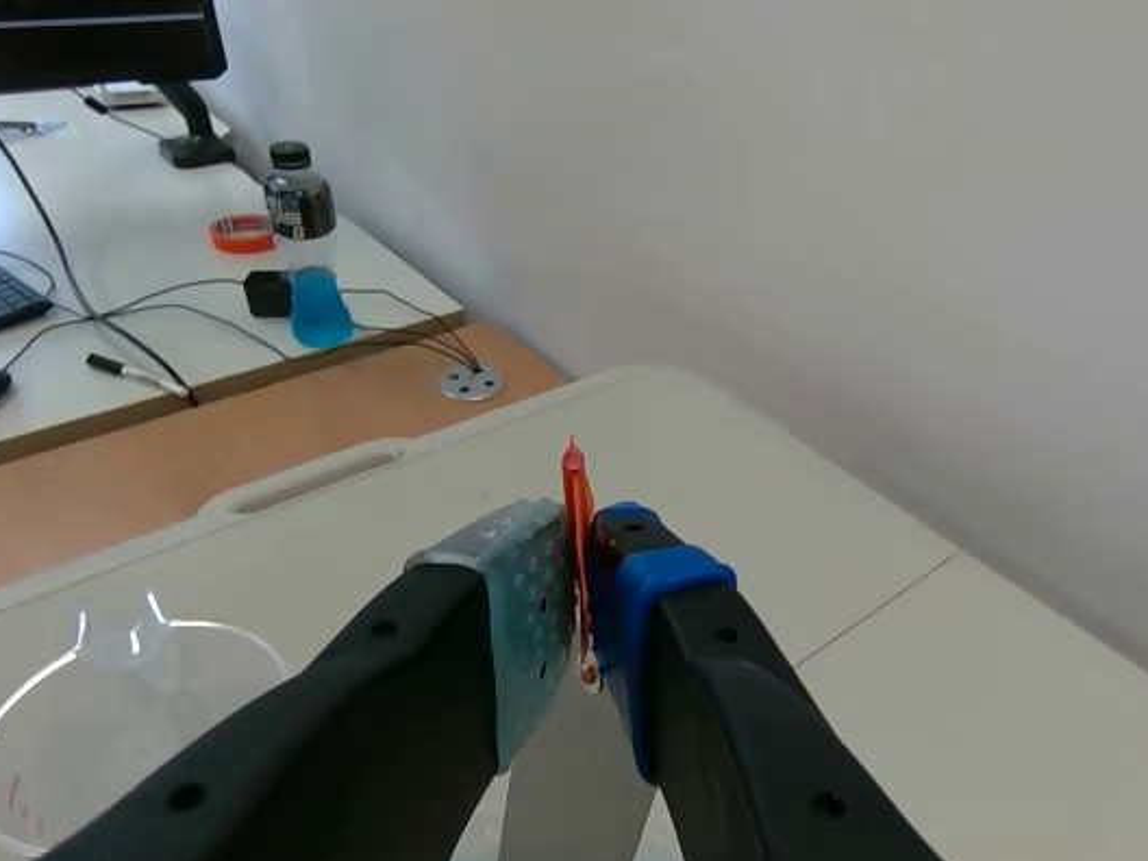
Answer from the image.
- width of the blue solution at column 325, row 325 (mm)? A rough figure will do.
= 60
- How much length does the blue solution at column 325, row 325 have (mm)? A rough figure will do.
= 91
